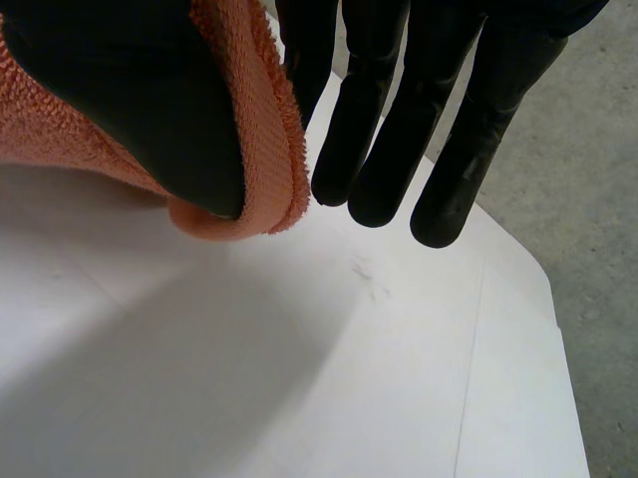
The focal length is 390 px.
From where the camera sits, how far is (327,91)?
1.804ft

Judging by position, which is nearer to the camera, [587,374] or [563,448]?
[563,448]

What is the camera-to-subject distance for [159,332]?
0.590ft

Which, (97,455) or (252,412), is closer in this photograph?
(97,455)

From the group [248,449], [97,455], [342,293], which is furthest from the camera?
[342,293]

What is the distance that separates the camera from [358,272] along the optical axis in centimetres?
30.0

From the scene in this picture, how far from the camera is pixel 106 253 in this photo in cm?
19.0

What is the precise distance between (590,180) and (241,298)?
55.2 centimetres

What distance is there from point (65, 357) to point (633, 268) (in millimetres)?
700

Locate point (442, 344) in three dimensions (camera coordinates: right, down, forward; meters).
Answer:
(0.098, 0.084, 0.303)

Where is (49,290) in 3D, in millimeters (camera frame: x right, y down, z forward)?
(-112, 23, 164)

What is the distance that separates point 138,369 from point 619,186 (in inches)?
24.90

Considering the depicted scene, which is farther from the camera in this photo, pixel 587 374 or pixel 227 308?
pixel 587 374

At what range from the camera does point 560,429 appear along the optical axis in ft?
1.052

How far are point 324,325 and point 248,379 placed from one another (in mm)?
67

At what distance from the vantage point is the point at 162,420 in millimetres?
157

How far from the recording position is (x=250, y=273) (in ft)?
0.776

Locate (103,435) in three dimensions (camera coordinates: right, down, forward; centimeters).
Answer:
(-7.8, 7.3, 14.2)

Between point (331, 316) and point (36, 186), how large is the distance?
6.95 inches

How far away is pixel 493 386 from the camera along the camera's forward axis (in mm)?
305

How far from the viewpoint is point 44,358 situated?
147 millimetres

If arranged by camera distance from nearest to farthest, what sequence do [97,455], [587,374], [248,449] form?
[97,455] → [248,449] → [587,374]

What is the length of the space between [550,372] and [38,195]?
1.427 ft
